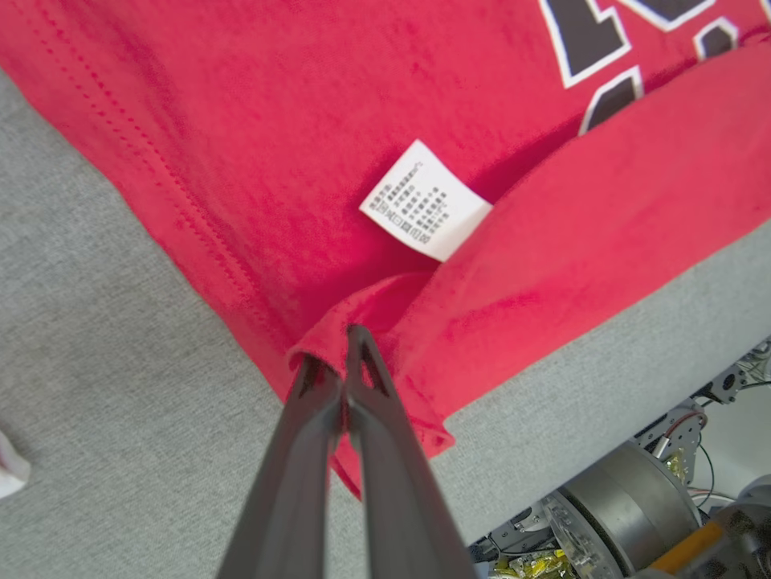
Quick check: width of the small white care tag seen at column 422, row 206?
About 3.3 centimeters, judging by the image.
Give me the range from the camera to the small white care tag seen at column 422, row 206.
I'd estimate 12.2 centimeters.
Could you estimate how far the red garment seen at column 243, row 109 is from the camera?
Somewhere near 11.2 centimeters.
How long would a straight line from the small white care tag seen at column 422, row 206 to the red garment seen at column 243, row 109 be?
They're about 5.9 centimeters apart.
